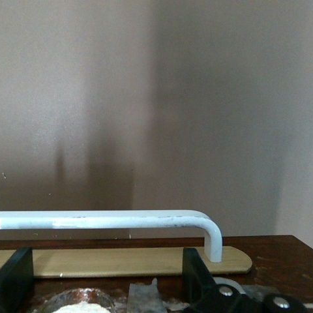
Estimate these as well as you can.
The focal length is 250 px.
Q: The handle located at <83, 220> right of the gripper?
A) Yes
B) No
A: B)
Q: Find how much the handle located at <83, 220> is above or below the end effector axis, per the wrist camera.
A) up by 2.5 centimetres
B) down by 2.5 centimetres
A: A)
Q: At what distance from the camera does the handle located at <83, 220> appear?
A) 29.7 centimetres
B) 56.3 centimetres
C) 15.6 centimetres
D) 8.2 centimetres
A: C)
